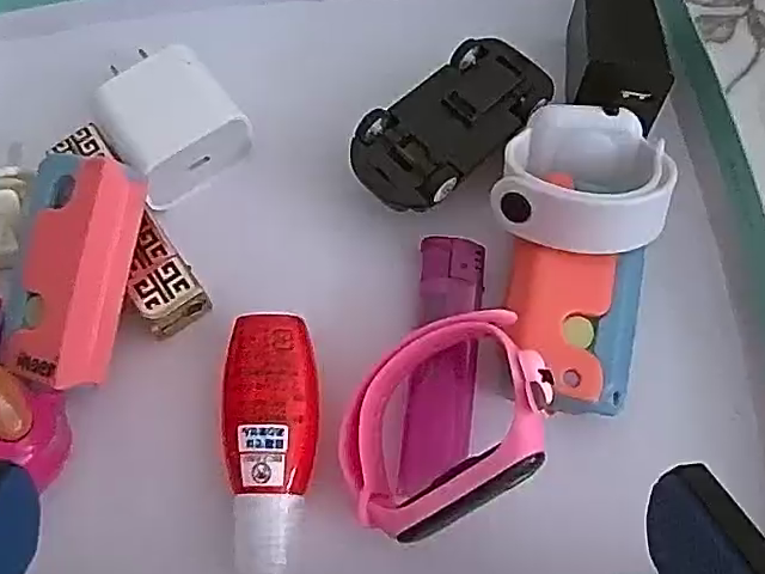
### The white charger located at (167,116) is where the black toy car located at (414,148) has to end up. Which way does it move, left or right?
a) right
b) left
b

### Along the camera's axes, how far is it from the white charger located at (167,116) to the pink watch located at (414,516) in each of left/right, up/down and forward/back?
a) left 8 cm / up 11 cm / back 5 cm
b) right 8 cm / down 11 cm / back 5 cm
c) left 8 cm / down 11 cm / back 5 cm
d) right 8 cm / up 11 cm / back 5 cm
b

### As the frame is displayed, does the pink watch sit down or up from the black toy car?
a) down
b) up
a

